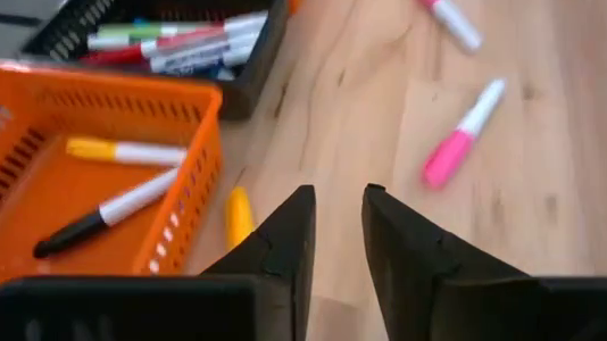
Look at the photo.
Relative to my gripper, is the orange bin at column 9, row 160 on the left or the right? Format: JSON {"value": "left"}
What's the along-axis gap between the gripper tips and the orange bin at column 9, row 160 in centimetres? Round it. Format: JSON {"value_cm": 11}
